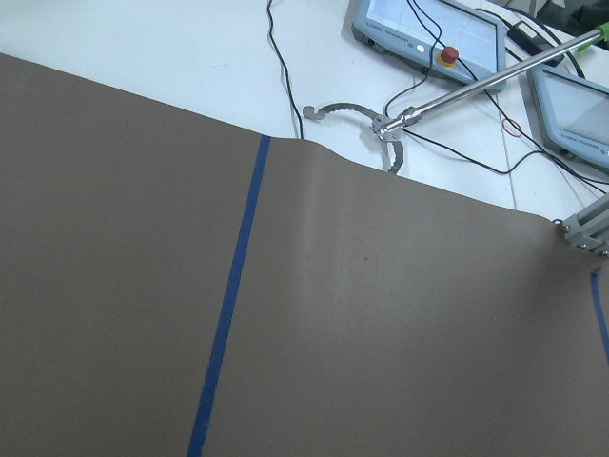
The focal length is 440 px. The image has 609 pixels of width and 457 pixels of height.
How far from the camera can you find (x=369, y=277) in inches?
16.58

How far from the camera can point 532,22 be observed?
101.2 centimetres

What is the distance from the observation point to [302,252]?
0.413 m

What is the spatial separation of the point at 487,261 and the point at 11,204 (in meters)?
0.451

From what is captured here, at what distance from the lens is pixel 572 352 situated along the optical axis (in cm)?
44.6

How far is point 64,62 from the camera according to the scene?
1.879 feet

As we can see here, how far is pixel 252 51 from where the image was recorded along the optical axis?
0.690 meters

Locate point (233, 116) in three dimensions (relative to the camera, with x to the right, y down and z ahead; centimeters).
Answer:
(-9.9, -15.9, 61.5)

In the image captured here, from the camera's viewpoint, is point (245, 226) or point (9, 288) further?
point (245, 226)

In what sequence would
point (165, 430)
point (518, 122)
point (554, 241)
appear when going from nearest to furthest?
point (165, 430) → point (554, 241) → point (518, 122)

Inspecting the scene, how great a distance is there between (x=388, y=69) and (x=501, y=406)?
1.889 feet

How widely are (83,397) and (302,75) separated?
55.3 cm

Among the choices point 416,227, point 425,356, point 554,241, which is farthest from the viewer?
point 554,241

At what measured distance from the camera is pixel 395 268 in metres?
0.435

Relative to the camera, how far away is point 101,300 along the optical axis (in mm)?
339

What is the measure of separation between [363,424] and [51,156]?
1.138ft

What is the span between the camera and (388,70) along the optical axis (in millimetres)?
767

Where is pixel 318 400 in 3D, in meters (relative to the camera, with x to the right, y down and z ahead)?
(0.010, 0.134, 0.350)

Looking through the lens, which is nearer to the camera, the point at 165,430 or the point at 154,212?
the point at 165,430

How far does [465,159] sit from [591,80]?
0.466 meters

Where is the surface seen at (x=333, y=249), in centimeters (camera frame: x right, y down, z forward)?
(2.7, 1.8, 42.5)

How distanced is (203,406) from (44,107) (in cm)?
30.6

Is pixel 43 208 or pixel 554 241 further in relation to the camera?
pixel 554 241
